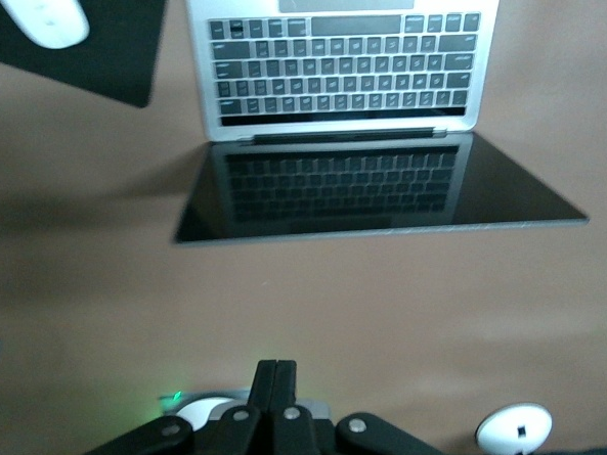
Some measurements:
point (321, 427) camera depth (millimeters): 117
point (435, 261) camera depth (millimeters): 543
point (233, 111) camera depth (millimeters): 424
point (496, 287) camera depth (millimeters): 573
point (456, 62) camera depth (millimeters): 416
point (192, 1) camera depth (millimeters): 372
